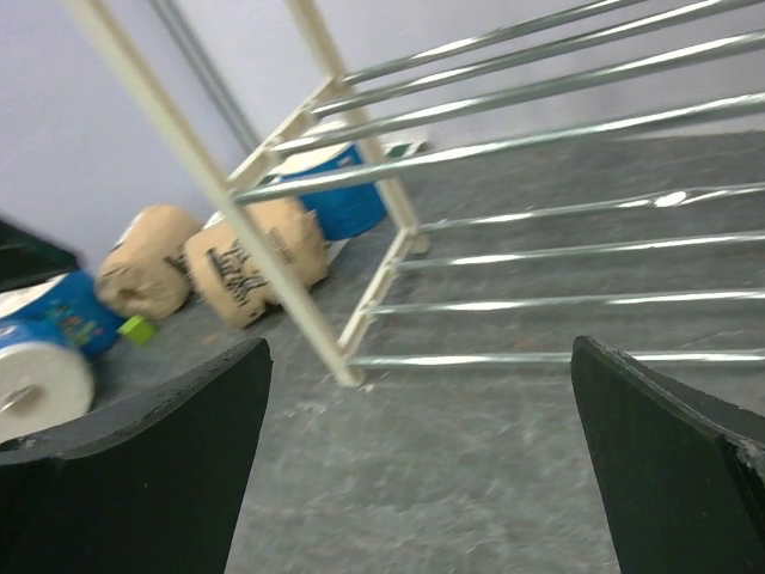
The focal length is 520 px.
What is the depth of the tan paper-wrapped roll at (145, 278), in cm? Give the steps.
Actual span ≈ 14.8 cm
Edges: (122, 313), (190, 215)
Span in the image = √((190 − 122)² + (313 − 215)²) = 119 px
Depth = focal length × actual span / span in the image = 520 × 14.8 / 119 = 64.7 cm
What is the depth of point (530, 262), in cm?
46.8
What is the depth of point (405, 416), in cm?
39.0
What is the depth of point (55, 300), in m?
0.596
